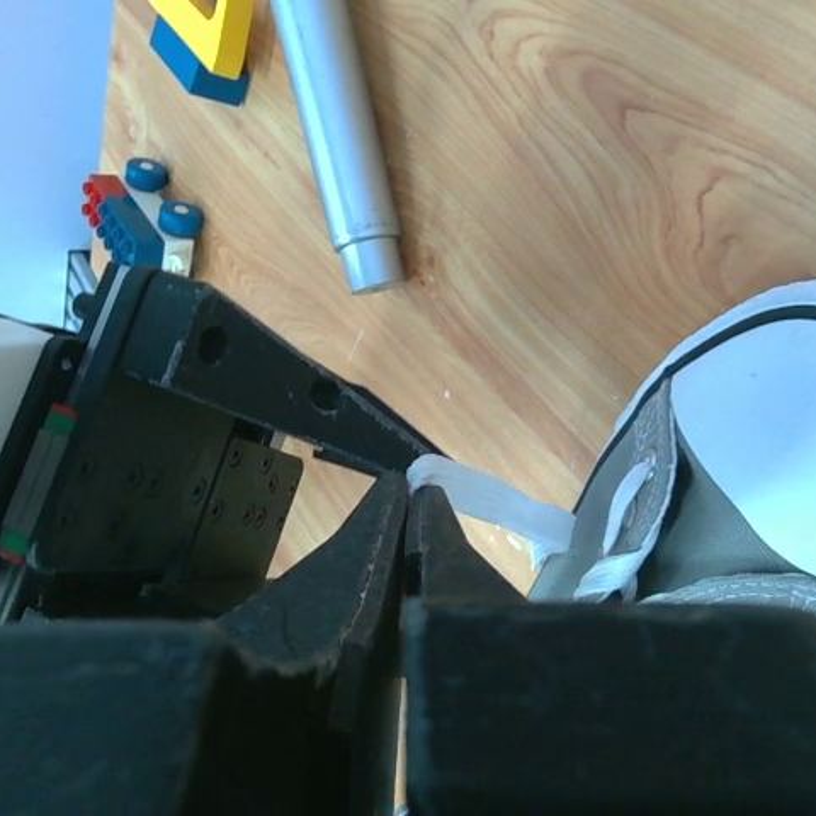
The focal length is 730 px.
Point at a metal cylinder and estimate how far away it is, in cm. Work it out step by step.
Location: (369, 250)
Edge pixels: (308, 149), (375, 132)
Size in pixels = sqrt((375 - 308)^2 + (149 - 132)^2) = 69 px
True size ≈ 3.0 cm
Depth = focal length * true size / size in pixels = 730 * 3.0 / 69 = 31.7 cm
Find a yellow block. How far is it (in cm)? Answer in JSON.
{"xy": [220, 43], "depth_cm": 37.9}
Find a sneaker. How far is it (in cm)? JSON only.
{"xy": [794, 480], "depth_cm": 17.0}
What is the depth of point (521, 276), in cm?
28.2
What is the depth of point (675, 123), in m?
0.22
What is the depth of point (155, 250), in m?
0.47
